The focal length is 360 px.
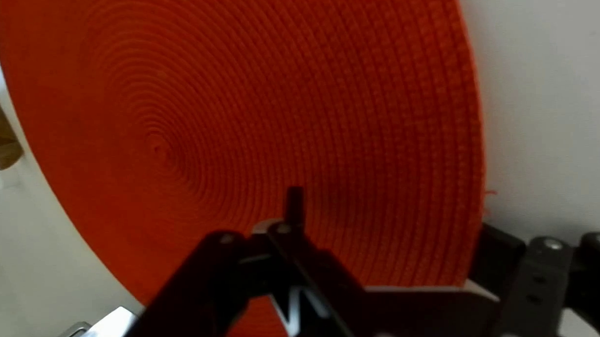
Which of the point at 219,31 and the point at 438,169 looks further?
the point at 219,31

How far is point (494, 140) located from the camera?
13.3 centimetres

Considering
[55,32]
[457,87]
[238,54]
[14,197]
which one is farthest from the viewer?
[14,197]

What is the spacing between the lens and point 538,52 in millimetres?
116

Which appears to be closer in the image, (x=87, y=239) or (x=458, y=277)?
(x=458, y=277)

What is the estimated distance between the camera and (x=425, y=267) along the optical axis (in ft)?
0.53

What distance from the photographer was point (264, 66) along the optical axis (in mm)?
170

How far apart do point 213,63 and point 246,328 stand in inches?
7.39

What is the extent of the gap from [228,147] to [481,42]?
0.436 ft

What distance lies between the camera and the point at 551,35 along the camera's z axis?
0.11m

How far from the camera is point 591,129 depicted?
0.12 m

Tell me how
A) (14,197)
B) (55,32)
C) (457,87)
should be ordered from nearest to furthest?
(457,87), (55,32), (14,197)

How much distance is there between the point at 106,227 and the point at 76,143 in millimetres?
77

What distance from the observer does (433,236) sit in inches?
6.02

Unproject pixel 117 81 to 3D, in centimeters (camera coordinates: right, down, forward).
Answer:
(-11.8, -5.6, 23.1)

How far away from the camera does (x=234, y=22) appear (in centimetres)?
17.0

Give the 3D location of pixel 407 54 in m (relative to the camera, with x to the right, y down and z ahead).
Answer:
(0.040, -0.043, 0.134)

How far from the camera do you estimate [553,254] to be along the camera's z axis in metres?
0.11

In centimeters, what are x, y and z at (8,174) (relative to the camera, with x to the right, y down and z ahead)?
(-30.5, 0.6, 37.7)

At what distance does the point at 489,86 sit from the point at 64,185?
34.8cm

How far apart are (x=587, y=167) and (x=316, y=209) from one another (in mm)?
111

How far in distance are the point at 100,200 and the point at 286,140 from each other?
208 mm
